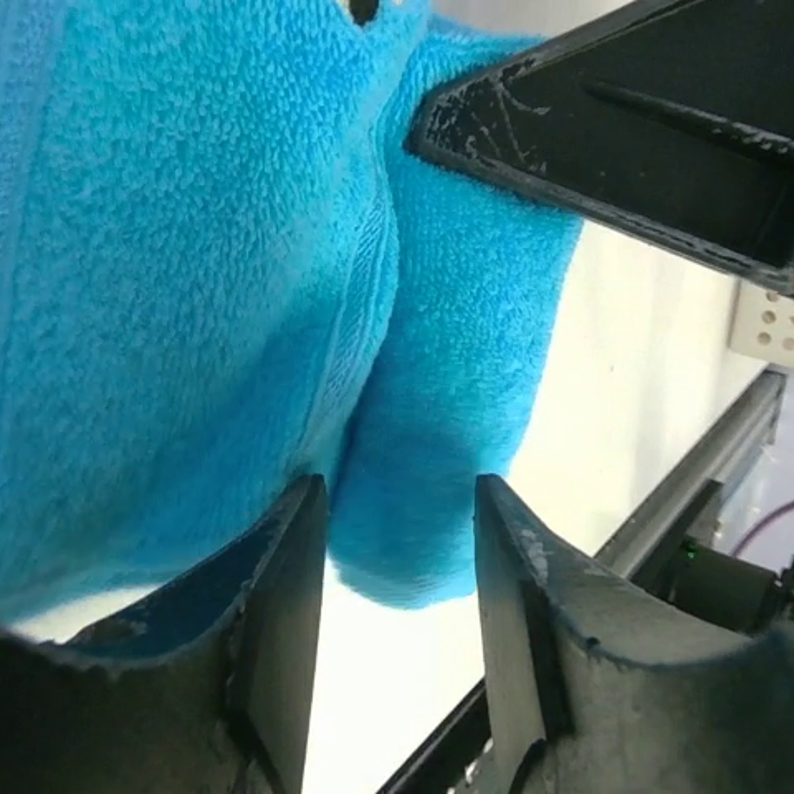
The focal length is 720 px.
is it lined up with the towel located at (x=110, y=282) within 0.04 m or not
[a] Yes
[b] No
[b] No
